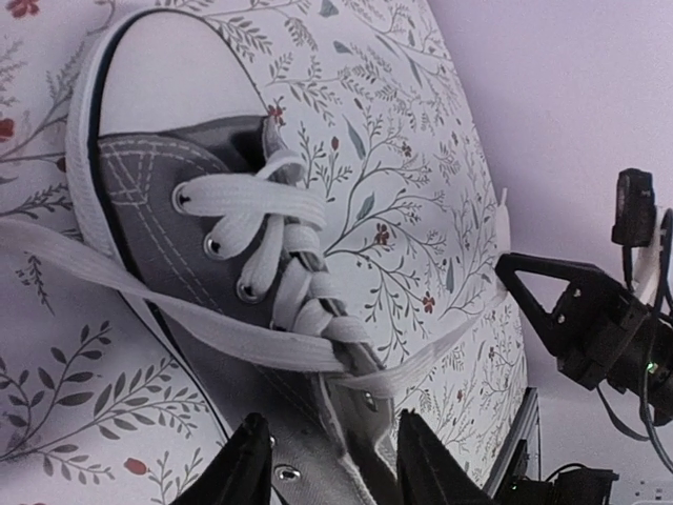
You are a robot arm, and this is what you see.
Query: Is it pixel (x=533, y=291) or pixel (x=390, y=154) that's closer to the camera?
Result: pixel (x=390, y=154)
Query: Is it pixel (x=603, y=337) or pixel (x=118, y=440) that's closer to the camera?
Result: pixel (x=118, y=440)
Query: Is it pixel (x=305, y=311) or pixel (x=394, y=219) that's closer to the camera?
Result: pixel (x=305, y=311)
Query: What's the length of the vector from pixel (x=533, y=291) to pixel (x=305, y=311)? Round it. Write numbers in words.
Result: twenty inches
